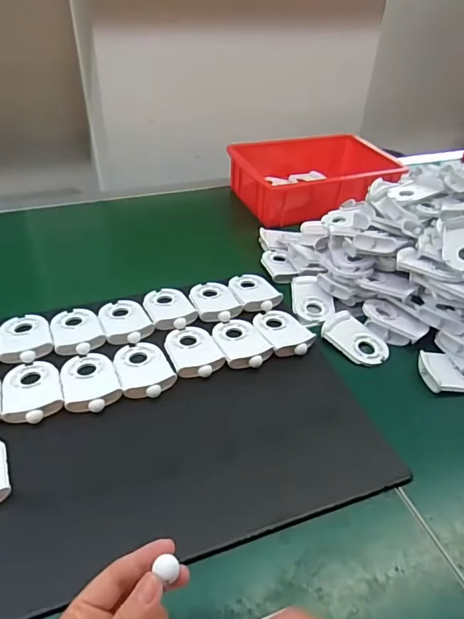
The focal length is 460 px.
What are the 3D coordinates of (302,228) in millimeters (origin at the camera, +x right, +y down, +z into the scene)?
(120, -138, 790)

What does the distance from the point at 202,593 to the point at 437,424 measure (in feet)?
0.997

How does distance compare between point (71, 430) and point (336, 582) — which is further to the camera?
point (71, 430)

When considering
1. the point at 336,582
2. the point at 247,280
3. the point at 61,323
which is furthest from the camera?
the point at 247,280

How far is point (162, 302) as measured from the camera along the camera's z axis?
0.624 meters

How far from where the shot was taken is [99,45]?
1015 millimetres

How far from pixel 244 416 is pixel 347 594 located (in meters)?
0.190

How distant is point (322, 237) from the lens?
0.707 meters

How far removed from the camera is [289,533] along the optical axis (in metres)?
0.400

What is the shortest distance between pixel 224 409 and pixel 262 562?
0.160 m

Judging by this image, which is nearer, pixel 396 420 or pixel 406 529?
pixel 406 529

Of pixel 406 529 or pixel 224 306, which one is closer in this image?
pixel 406 529

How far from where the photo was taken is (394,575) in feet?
1.237

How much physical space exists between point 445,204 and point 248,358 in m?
0.380

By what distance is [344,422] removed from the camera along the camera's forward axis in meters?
0.496

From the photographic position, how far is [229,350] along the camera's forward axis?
546 millimetres

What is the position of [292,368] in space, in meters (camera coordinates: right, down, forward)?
(0.071, 0.069, 0.545)

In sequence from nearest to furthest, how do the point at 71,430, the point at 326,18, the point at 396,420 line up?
the point at 71,430
the point at 396,420
the point at 326,18

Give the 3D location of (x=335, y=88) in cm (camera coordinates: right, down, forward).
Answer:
(28.0, -60.0, 125.2)

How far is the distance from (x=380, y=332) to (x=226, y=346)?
205 mm

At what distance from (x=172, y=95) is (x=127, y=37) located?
0.573ft

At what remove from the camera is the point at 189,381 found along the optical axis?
52.0cm

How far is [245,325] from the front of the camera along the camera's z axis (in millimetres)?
593
